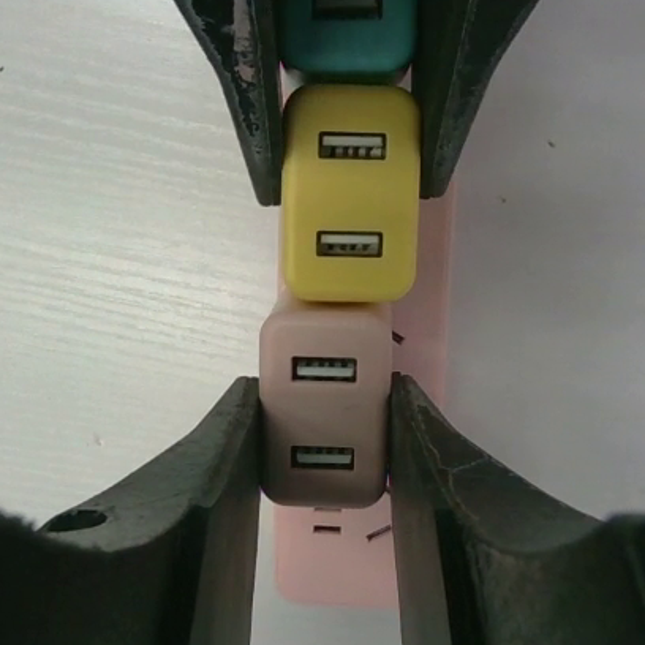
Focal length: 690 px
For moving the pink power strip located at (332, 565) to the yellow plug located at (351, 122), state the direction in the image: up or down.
up

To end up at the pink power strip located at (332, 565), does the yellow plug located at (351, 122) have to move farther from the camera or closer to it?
farther

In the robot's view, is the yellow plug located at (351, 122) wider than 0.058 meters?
no

